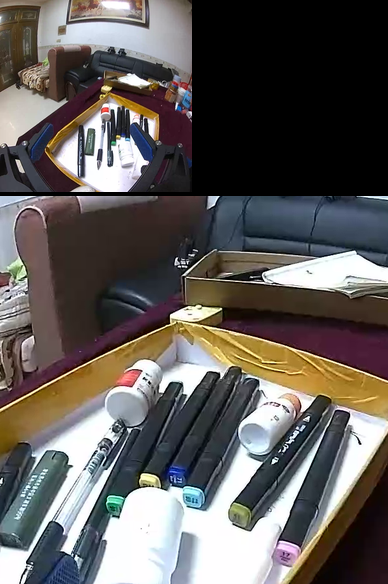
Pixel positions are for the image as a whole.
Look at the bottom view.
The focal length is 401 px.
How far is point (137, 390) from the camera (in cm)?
28.3
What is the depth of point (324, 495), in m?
0.233
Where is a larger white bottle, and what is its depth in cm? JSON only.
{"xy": [147, 549], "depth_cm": 17.5}
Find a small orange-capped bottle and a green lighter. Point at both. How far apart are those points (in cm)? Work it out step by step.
Small orange-capped bottle: at (271, 418), depth ≈ 26.2 cm
Green lighter: at (33, 497), depth ≈ 22.1 cm
Difference across the image ≈ 15.5 cm
Depth difference = 26.2 - 22.1 = 4.1 cm
Distance = √(difference across the image² + depth difference²) = √(15.5² + 4.1²) = 16.0 cm
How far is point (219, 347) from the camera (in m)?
0.356
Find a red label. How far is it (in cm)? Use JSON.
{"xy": [131, 378], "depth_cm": 29.1}
